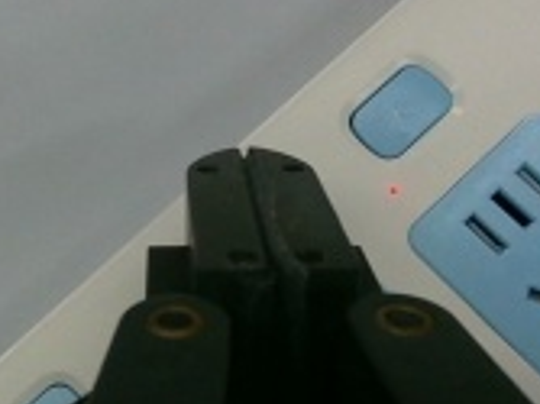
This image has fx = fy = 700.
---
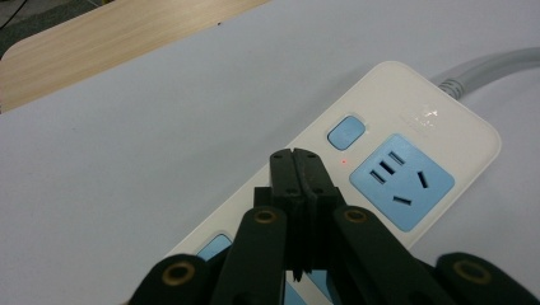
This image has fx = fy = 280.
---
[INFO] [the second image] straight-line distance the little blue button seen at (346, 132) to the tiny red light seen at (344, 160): 0.6 inches
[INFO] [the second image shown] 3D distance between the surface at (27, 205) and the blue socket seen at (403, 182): 8.8 inches
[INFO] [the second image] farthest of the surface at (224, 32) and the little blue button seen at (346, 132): The surface at (224, 32)
